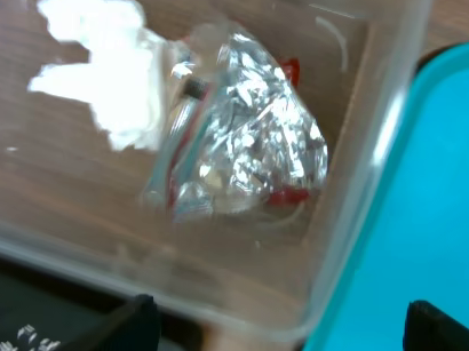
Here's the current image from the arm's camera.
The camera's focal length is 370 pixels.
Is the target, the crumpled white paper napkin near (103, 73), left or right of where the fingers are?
left
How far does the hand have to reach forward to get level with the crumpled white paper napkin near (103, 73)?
154 millimeters
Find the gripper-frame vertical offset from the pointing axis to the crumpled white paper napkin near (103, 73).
up 34 millimeters
